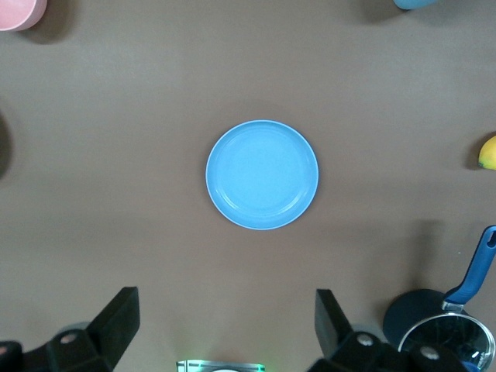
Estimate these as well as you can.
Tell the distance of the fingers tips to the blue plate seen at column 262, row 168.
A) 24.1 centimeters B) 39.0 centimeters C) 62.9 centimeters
B)
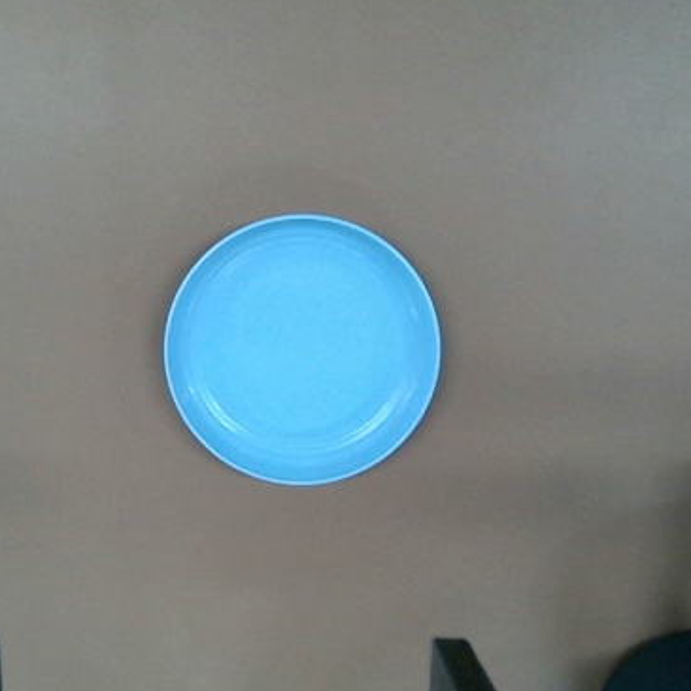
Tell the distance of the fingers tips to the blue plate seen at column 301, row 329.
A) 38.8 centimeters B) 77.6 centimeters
A)
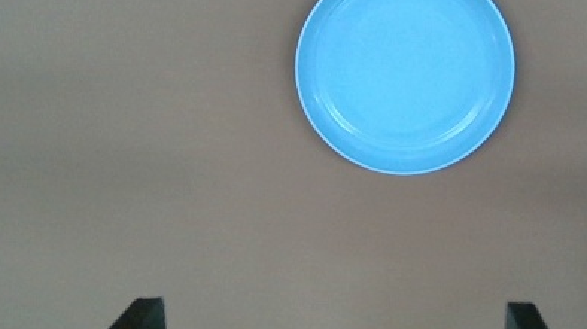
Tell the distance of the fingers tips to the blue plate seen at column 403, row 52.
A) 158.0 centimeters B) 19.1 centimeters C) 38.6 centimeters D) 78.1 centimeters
C)
